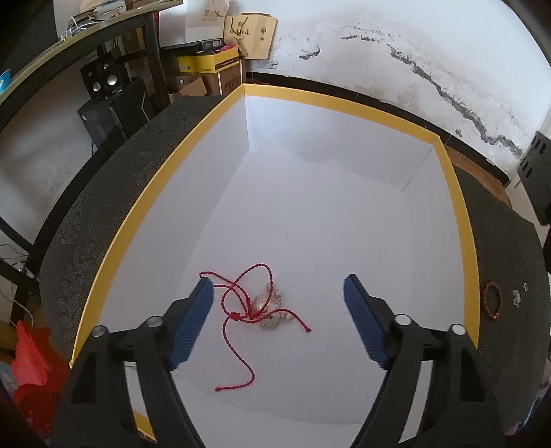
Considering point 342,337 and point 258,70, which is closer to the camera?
point 342,337

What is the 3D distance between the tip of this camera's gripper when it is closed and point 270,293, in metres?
0.063

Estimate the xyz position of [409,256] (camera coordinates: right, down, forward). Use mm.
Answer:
(156, 39, 209)

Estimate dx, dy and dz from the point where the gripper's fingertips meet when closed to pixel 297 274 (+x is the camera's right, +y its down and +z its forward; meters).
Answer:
(0.021, 0.016, 0.071)

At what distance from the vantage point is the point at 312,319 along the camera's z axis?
17.9 centimetres

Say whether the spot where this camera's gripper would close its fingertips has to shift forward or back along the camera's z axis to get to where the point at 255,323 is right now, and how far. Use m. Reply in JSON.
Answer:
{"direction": "forward", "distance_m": 0.045}

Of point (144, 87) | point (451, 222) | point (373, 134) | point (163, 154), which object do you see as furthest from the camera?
point (144, 87)

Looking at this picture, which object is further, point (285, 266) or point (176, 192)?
point (285, 266)

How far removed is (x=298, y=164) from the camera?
0.905 ft

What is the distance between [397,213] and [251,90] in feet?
0.772

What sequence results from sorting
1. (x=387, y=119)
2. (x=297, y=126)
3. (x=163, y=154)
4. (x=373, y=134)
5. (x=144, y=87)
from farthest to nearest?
1. (x=144, y=87)
2. (x=163, y=154)
3. (x=297, y=126)
4. (x=373, y=134)
5. (x=387, y=119)

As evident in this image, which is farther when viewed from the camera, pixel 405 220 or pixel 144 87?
pixel 144 87

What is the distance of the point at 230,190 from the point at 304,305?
15.6cm

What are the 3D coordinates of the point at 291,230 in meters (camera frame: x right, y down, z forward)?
(0.017, 0.008, 0.226)

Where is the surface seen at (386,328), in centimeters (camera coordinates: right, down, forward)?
(4.3, 4.1, 6.6)

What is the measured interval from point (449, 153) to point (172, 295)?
5.762 ft

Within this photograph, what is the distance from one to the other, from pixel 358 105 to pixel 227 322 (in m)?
0.253

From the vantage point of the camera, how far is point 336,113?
0.205 meters

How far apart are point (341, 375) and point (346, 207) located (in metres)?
0.186

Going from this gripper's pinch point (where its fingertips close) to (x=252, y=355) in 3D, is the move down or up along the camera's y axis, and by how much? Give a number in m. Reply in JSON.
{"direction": "down", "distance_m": 0.083}

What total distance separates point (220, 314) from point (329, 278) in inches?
4.34

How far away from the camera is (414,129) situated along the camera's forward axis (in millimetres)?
182

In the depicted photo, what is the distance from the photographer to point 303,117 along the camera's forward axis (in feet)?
0.729

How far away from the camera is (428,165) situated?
196 mm

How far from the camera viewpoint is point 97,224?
0.223 metres

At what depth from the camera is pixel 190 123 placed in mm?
336

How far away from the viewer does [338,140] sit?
23.3cm
